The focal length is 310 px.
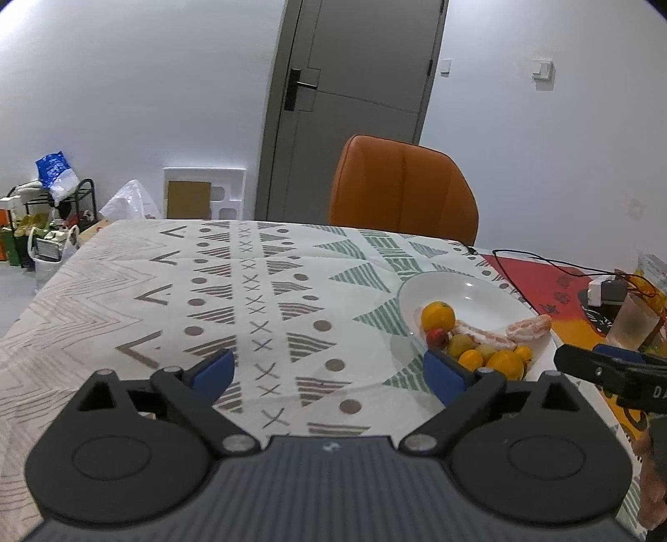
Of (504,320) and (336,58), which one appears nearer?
(504,320)

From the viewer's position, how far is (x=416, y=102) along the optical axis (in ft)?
5.057

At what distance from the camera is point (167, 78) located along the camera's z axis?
118.2cm

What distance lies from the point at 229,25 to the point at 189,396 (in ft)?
5.695

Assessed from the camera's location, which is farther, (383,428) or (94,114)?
(94,114)

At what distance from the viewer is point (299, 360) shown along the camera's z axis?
271mm

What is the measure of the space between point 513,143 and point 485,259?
77.3 centimetres

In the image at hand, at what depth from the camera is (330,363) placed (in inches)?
10.87

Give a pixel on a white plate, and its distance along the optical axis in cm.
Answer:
(471, 287), 38.2 cm

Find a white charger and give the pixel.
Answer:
[605, 292]

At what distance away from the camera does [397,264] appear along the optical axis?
0.455m

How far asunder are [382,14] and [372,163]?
125.8 cm

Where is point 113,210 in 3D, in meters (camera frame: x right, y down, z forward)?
(-1.102, -0.344, 1.261)

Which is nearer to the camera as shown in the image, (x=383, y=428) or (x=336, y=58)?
(x=383, y=428)

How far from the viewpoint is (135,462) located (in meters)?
0.045

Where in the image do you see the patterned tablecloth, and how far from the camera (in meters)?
(208, 292), 0.325 meters

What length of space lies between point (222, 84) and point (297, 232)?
1308 mm

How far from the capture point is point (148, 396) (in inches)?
3.20

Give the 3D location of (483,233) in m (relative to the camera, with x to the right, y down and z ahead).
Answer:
(0.653, -0.194, 1.204)

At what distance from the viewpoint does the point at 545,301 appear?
1.583 feet

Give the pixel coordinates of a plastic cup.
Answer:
[634,325]
